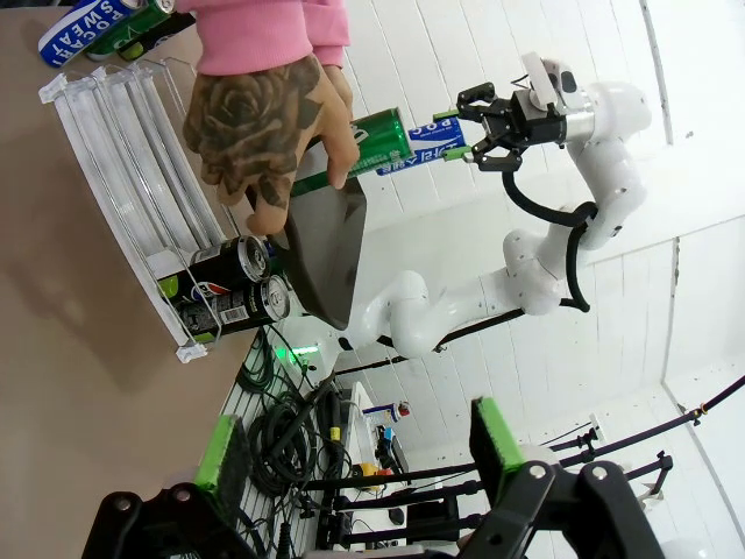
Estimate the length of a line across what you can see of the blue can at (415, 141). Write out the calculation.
Physical size ≈ 4.9 cm
Opposite edges: (411, 129), (423, 162)
Size in pixels = √((423 − 411)² + (162 − 129)²) = 35 px
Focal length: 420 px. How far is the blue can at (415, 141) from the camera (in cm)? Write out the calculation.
Depth = focal length × physical size / size in pixels = 420 × 4.9 / 35 = 58.8 cm
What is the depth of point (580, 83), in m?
1.683
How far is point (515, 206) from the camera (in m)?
1.943
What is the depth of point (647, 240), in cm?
191.8
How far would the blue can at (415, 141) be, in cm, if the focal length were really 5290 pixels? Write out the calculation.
Depth = focal length × physical size / size in pixels = 5290 × 4.9 / 35 = 740.6 cm
